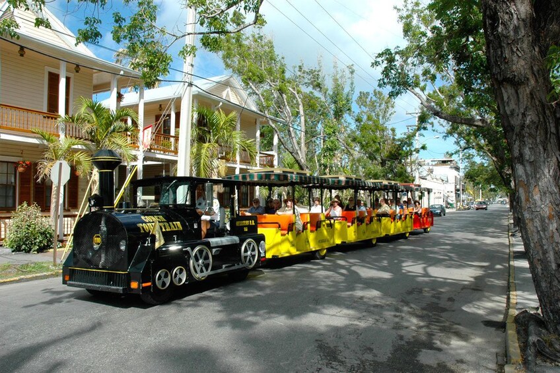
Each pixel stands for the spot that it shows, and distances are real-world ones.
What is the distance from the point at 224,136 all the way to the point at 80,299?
1177 centimetres

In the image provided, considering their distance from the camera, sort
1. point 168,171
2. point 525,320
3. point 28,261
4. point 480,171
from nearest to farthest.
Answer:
point 525,320
point 28,261
point 168,171
point 480,171

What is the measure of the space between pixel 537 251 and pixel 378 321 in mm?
2419

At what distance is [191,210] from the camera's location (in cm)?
828

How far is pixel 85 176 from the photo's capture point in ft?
54.2

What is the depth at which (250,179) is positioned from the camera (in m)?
11.2

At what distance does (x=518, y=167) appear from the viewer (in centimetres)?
512

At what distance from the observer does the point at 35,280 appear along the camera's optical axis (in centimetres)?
980

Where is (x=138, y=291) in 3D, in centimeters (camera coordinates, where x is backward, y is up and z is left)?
(-676, -162, 219)

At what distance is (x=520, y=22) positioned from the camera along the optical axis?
16.6 feet

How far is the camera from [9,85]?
1603cm

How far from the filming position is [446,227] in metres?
27.4

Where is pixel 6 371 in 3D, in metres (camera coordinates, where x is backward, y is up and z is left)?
(-4.49, -1.90, 2.81)

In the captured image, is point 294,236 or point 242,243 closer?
point 242,243

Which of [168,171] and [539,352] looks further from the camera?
[168,171]

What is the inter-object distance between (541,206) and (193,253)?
5.45 m

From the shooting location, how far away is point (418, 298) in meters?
7.95

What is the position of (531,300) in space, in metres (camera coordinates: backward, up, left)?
(-7.50, -1.94, -4.30)

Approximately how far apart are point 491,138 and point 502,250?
30.9 ft

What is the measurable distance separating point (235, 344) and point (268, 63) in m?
24.8

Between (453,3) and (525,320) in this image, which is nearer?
(525,320)

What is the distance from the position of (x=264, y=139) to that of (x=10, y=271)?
31654 mm

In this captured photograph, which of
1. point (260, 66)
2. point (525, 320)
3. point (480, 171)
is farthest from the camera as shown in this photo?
point (480, 171)
